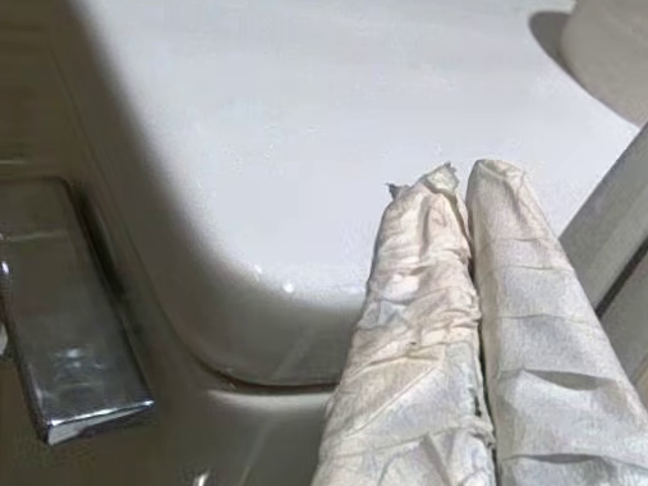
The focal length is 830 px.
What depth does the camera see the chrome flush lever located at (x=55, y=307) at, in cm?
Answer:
20.3
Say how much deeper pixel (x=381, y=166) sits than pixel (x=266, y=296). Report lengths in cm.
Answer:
4.2
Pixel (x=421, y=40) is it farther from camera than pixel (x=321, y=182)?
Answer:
yep
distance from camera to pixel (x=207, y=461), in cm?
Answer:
19.1
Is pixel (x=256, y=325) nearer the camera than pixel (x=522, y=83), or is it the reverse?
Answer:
pixel (x=256, y=325)
